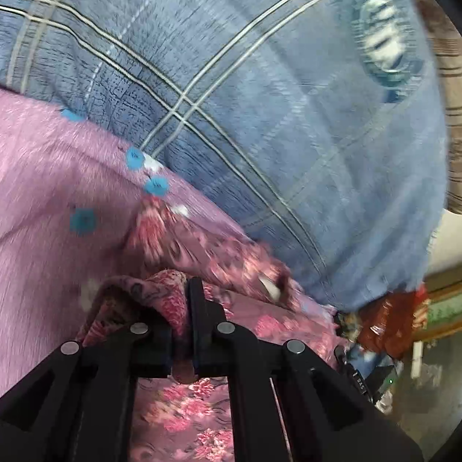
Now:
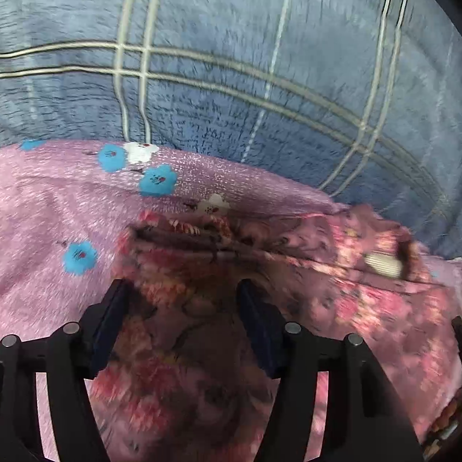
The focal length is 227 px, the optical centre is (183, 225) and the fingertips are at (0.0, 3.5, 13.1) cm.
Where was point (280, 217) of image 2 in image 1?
[213, 233]
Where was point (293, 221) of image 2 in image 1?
[222, 238]
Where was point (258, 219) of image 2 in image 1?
[203, 231]
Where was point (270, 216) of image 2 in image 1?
[207, 231]
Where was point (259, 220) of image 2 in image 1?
[203, 231]
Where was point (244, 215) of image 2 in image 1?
[195, 223]
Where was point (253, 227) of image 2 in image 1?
[199, 233]
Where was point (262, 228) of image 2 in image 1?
[204, 235]
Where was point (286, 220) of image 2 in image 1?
[216, 237]
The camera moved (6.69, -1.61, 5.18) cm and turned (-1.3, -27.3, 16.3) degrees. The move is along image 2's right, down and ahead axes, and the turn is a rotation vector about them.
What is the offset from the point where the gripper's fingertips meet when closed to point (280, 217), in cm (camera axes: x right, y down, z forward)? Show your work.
Same point in image 1: (213, 233)
Lens distortion: too large to triangulate
Depth by eye ≈ 14.0 cm
Right of the camera ≈ 6.4 cm
Down from the camera ≈ -0.6 cm
From the fingertips = (right, down, depth) - fingertips = (6.4, -0.6, 14.0) - (0.0, 3.5, 13.1) = (6.4, -4.1, 0.9) cm
Between the fingers? no
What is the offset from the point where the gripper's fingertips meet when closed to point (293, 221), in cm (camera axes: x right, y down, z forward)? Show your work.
Same point in image 1: (222, 238)
Lens distortion: too large to triangulate
Depth by eye ≈ 13.9 cm
Right of the camera ≈ 7.4 cm
Down from the camera ≈ -0.2 cm
From the fingertips = (right, down, depth) - fingertips = (7.4, -0.2, 13.9) - (0.0, 3.5, 13.1) = (7.4, -3.7, 0.8) cm
Between the fingers? no
